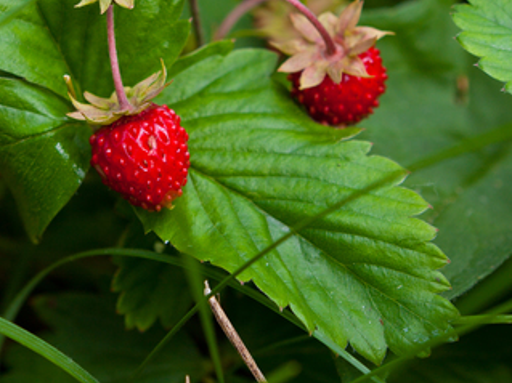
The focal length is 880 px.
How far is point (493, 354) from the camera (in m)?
0.149
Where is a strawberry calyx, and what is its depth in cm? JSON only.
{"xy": [318, 50], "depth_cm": 13.0}
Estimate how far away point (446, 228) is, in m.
0.141
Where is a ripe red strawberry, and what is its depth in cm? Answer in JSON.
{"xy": [143, 157], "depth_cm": 11.3}
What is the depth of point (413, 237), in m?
0.117
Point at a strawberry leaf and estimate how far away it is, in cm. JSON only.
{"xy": [283, 191], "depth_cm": 12.2}
